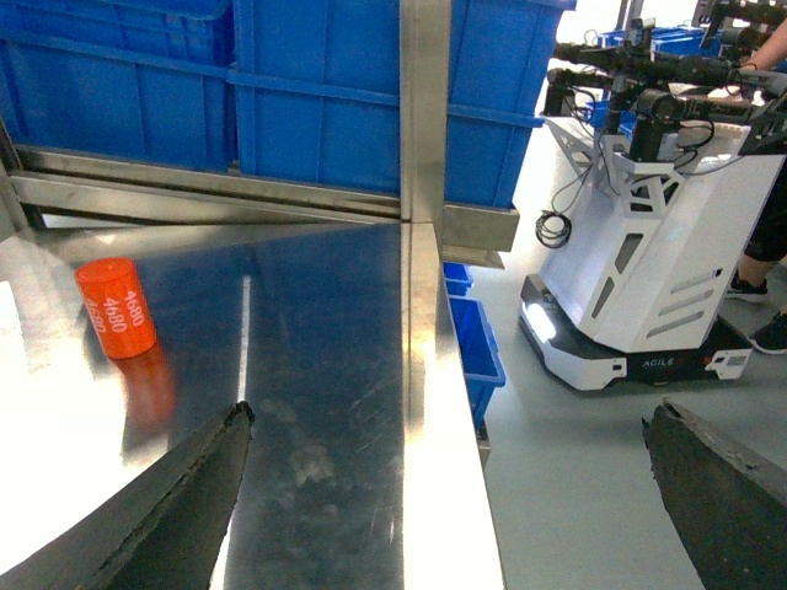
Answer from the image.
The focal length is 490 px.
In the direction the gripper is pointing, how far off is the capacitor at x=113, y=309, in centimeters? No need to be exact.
29 centimeters

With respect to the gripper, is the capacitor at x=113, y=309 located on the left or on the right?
left

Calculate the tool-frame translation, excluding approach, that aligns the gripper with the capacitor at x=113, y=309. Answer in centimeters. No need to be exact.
left: 26 centimeters and down: 15 centimeters

